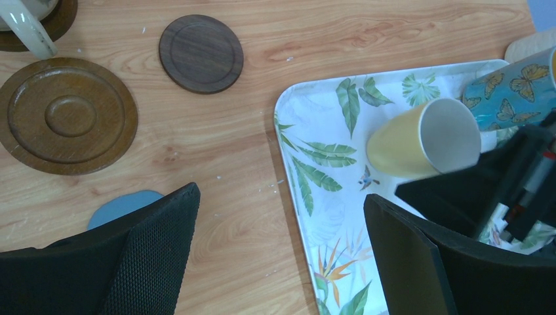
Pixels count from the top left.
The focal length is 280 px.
### If an object at the centre and the ridged brown coaster at x=65, y=115 were listed from right to left, would the ridged brown coaster at x=65, y=115 be listed before or after the centre object?
after

### In a right-to-left scan of the image, is the butterfly cup met after or before the midpoint?
before

